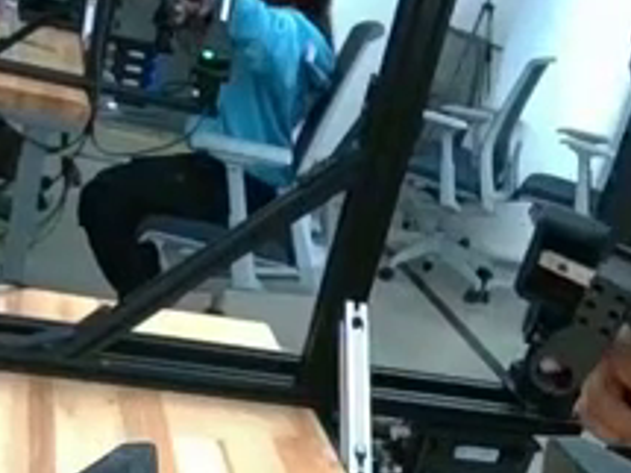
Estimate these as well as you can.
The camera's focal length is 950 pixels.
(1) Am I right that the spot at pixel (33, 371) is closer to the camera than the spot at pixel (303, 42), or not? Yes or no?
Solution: yes
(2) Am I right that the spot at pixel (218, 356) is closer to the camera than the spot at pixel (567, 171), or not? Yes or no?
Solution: yes
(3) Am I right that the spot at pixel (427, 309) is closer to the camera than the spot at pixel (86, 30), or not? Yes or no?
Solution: no
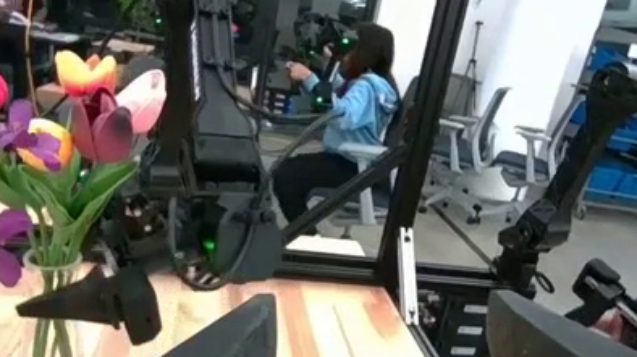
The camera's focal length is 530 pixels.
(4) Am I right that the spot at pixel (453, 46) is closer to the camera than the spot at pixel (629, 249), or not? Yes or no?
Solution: yes
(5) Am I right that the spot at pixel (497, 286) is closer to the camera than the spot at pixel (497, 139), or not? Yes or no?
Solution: yes
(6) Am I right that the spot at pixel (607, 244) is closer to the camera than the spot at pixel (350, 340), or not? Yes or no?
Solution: no
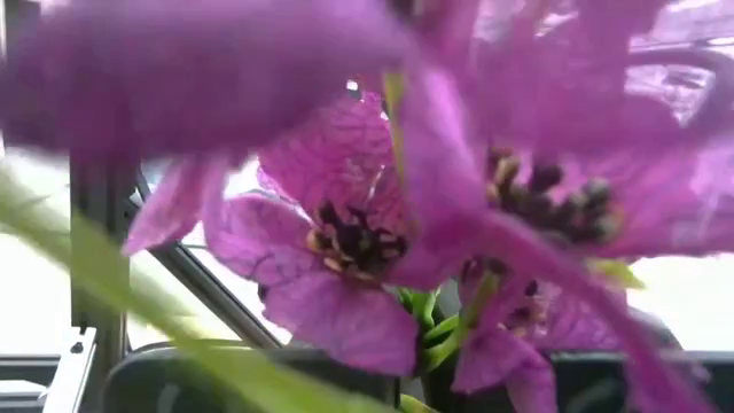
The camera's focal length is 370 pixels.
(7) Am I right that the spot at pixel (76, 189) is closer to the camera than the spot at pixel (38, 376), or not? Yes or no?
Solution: yes
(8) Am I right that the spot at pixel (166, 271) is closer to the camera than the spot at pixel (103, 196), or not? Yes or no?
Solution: no
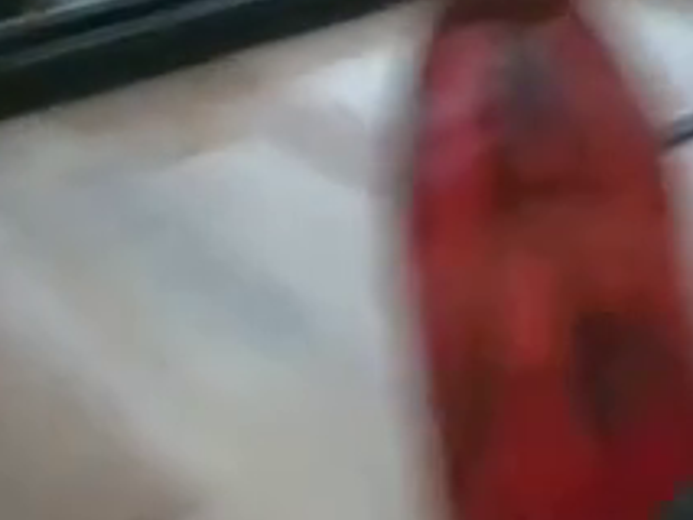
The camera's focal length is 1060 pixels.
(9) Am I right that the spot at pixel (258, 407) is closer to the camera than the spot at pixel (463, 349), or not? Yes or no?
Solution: no
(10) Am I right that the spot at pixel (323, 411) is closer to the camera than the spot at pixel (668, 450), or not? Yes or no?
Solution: no
